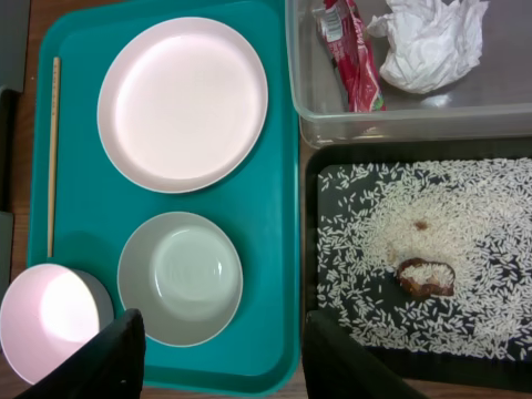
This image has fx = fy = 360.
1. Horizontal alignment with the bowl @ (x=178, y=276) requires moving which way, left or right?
Left, that's it.
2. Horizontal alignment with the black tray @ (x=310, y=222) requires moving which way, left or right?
Right, that's it.
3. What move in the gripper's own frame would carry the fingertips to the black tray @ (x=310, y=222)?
Move 0.082 m to the right, 0.090 m down and 0.229 m forward.
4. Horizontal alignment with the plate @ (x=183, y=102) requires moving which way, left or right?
Left, that's it.
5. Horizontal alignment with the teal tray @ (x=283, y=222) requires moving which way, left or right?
Right, that's it.
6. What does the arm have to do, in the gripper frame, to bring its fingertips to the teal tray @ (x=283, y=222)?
Using the gripper's own axes, the move from the fingertips to the teal tray @ (x=283, y=222) is 0.058 m to the right, 0.095 m down and 0.237 m forward.
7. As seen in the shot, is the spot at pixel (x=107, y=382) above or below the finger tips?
In the shot, the spot at pixel (x=107, y=382) is below the finger tips.
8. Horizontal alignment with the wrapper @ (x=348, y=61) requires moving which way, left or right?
Right, that's it.
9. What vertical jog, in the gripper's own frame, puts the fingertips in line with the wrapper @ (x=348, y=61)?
The up/down offset of the wrapper @ (x=348, y=61) from the tool axis, in the tool frame, is 0.049 m up.
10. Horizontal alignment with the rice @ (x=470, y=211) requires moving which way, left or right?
Right, that's it.
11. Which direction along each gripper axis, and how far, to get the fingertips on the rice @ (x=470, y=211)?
Measured from the fingertips in the gripper's frame, the rice @ (x=470, y=211) lies 0.212 m to the right, 0.066 m down and 0.204 m forward.
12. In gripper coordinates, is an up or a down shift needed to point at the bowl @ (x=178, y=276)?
In the gripper frame, the vertical direction toward the bowl @ (x=178, y=276) is down.
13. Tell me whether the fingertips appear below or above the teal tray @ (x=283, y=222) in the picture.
In the picture, the fingertips are below the teal tray @ (x=283, y=222).
